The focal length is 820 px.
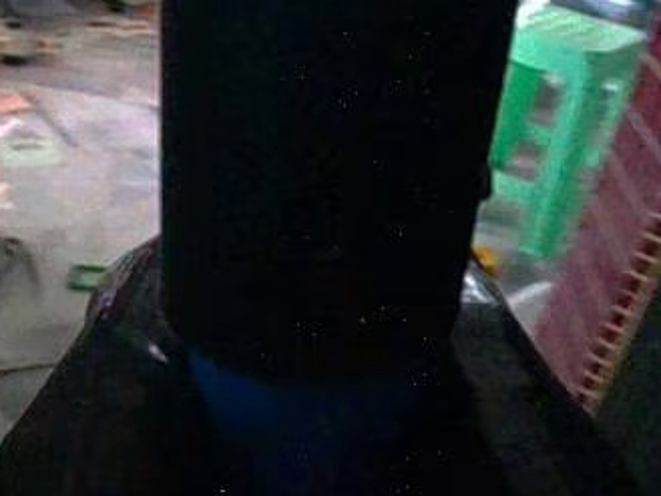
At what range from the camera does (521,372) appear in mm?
71

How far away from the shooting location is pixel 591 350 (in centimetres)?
78.5

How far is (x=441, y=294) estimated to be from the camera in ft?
0.210

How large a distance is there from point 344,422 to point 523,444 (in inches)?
0.53

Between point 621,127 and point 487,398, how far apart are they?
0.797m

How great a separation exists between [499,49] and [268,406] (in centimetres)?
3.3

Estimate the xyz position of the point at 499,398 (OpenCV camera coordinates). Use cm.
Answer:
(1.3, 1.2, 6.8)

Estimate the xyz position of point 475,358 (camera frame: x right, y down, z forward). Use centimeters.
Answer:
(1.2, 0.9, 7.0)

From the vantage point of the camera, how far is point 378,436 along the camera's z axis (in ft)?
0.220

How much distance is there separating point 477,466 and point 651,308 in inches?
27.31

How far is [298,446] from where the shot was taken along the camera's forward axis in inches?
2.60

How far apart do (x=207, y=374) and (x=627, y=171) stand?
76.4 cm

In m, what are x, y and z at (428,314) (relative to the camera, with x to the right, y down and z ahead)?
(0.007, 0.005, 0.064)

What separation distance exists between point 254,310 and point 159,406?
1.1cm

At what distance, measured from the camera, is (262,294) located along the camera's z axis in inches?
2.35

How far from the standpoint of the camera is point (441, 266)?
2.48 inches

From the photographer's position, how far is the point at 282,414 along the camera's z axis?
0.065 meters

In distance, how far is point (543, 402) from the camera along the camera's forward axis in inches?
2.70
